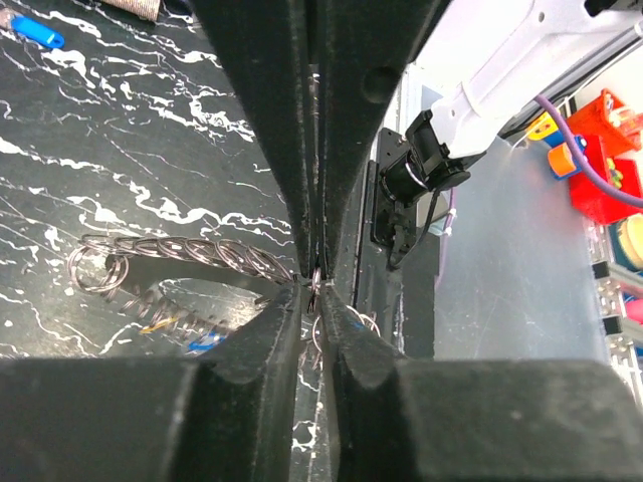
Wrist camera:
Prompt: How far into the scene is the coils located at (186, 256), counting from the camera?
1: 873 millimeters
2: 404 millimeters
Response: 2

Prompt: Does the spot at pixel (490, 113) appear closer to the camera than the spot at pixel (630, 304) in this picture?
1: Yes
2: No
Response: 1

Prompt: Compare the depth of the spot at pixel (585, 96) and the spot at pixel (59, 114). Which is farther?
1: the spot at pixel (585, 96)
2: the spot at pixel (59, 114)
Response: 1

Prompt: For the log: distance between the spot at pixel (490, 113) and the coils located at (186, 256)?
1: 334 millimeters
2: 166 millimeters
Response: 1

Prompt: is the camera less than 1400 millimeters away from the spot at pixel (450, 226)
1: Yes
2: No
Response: 1

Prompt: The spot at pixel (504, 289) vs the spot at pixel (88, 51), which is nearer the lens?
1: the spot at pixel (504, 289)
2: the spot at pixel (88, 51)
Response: 2

